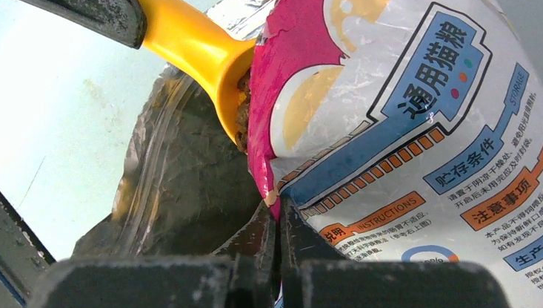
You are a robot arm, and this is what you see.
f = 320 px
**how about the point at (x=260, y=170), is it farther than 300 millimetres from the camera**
No.

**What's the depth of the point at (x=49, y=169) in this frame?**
I'd estimate 355 millimetres.

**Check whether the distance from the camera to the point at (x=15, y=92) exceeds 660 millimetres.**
No.

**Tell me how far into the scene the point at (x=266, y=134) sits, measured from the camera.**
I'd say 121 millimetres.

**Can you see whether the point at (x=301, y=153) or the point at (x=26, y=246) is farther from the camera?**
The point at (x=26, y=246) is more distant.

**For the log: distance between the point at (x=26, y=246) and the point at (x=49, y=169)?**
Approximately 96 millimetres.

